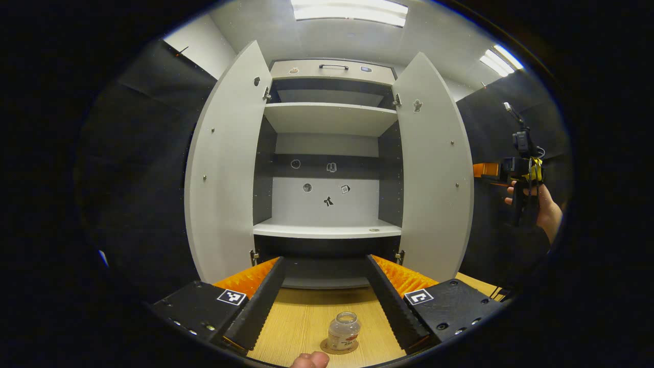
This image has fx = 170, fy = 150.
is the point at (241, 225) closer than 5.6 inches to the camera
nope
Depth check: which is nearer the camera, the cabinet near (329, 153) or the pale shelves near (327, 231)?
the pale shelves
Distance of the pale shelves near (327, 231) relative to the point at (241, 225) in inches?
9.3 inches
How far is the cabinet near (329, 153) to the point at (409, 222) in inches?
17.4 inches
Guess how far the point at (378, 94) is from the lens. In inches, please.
21.1 inches
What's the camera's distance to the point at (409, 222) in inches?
16.3 inches
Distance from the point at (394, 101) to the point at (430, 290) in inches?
22.8 inches
